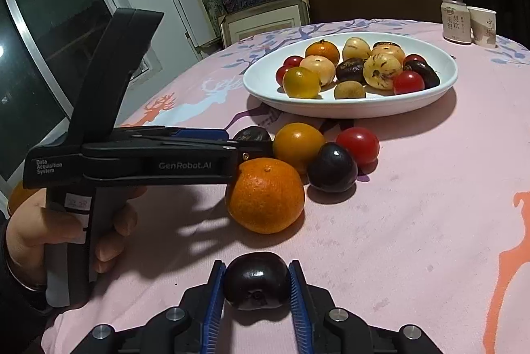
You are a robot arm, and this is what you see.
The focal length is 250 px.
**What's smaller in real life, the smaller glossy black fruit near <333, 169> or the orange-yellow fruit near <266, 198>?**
the smaller glossy black fruit

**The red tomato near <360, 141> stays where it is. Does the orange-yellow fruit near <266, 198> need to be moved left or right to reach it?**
right

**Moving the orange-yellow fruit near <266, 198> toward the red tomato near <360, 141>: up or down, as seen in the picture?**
up

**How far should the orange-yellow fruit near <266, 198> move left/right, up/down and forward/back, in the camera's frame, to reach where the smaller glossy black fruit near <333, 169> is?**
right 0.04 m, then up 0.02 m, then forward 0.01 m

